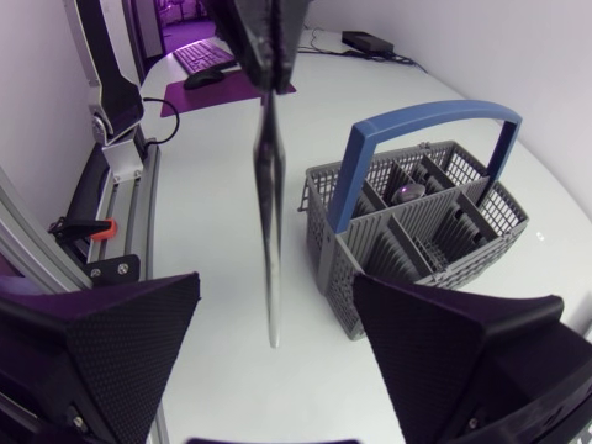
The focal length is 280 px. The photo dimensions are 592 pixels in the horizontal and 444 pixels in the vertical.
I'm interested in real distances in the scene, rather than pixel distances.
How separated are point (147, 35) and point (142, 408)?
15.781 ft

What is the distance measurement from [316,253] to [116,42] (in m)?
2.836

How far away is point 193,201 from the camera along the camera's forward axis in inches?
16.12

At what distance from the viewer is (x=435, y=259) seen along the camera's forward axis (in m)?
0.312

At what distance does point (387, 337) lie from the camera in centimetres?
8.1

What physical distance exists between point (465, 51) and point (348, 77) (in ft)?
1.356

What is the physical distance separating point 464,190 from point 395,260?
0.118 metres

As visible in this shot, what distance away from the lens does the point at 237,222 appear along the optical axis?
383mm

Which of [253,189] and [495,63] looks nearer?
[253,189]

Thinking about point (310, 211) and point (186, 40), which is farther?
point (186, 40)

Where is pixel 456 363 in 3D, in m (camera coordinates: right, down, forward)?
(0.037, 0.033, 0.051)

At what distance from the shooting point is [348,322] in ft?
0.864

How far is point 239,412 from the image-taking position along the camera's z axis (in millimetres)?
225

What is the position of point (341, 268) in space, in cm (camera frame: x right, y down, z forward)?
(3.9, 4.0, 23.8)

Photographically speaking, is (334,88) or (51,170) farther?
(51,170)

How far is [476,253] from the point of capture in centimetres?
20.5

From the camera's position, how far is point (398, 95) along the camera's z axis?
67.8 cm

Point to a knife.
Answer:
[270,185]
